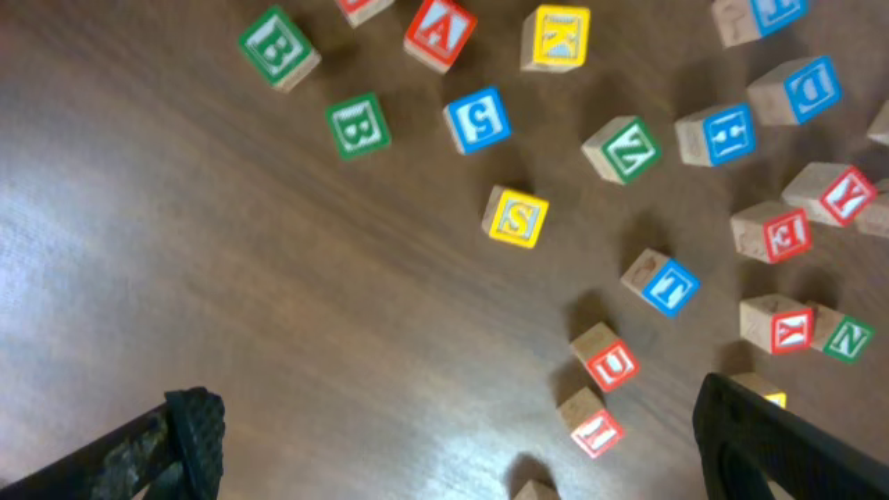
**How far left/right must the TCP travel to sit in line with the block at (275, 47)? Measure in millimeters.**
left by 92 mm

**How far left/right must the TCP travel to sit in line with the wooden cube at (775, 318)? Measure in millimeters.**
right by 229 mm

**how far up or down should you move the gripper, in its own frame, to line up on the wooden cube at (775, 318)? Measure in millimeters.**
down by 106 mm

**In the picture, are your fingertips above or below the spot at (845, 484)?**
above

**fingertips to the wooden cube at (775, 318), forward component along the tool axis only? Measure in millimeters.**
187 mm

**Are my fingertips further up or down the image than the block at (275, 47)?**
down

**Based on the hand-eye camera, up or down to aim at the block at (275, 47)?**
up

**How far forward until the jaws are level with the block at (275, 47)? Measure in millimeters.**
196 mm

